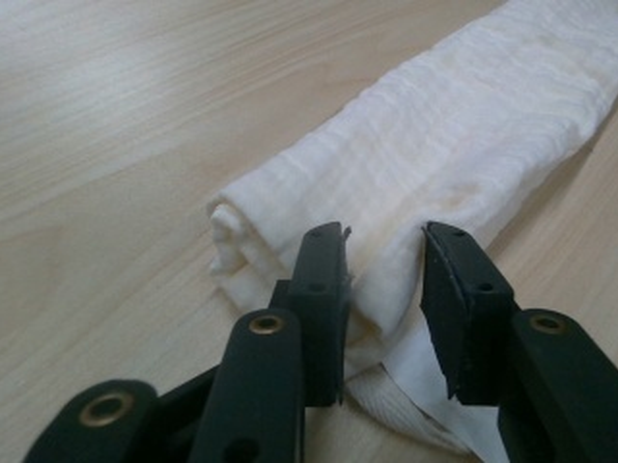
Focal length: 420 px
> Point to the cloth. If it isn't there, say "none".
<476, 124>
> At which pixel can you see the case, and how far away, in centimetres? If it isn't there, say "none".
none
